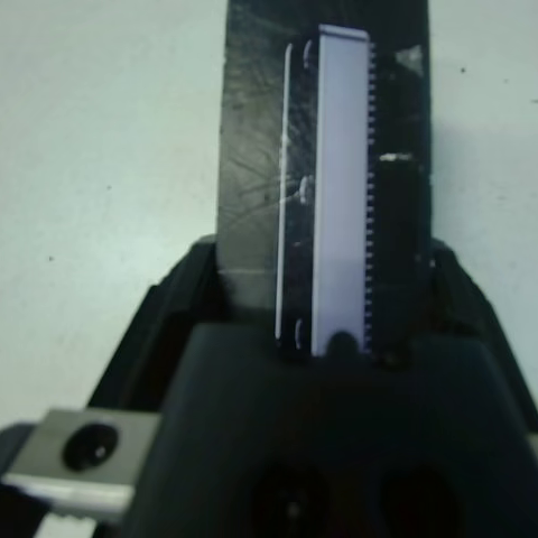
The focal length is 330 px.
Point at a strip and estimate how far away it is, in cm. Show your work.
Position in the image: (343, 191)
Endpoints: (316, 189), (367, 190)
Size in the image = sqrt((367 - 316)^2 + (190 - 189)^2) = 51 px
Physical size: about 1.4 cm
Distance = focal length * physical size / size in the image = 330 * 1.4 / 51 = 9.1 cm
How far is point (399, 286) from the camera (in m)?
0.08
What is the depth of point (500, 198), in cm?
11.7
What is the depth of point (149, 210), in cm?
11.3
